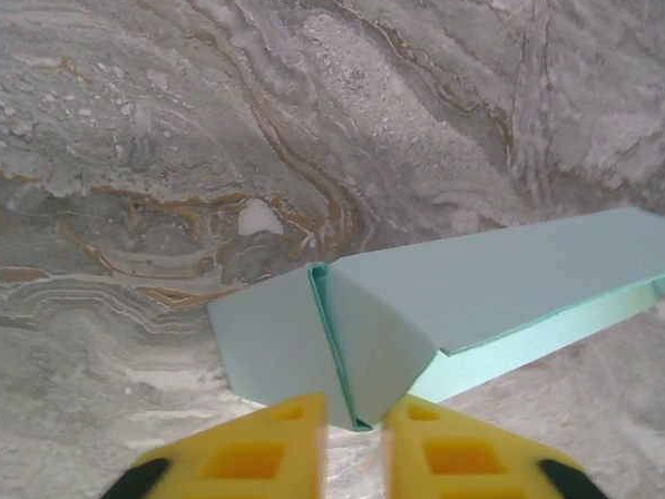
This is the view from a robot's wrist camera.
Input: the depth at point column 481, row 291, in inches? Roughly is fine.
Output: Approximately 4 in.
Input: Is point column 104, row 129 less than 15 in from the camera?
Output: yes
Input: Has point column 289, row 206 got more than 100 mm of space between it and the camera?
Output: yes
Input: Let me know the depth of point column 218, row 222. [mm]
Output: The depth is 198 mm.
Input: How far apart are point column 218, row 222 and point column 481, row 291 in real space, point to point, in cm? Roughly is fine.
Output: Straight line: 13 cm.
